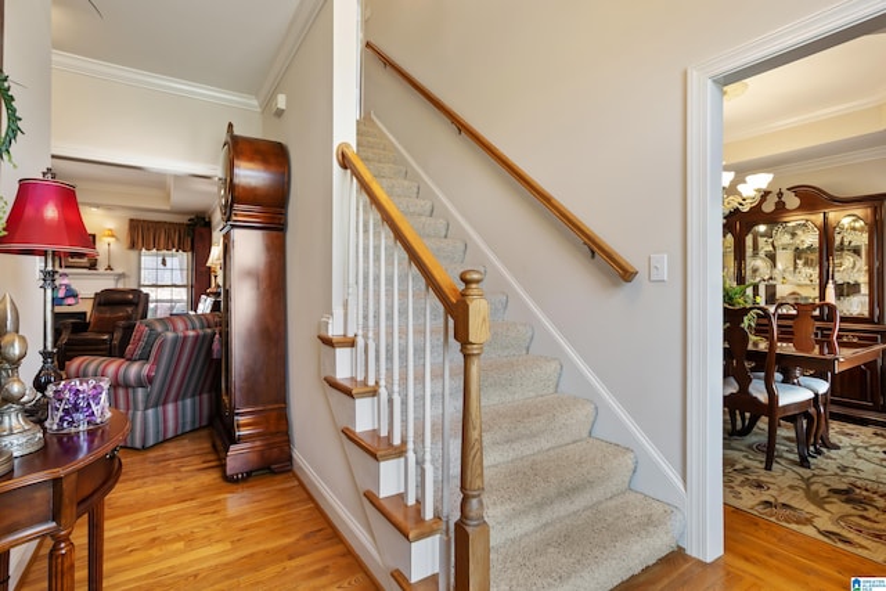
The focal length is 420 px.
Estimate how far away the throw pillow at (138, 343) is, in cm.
320.3
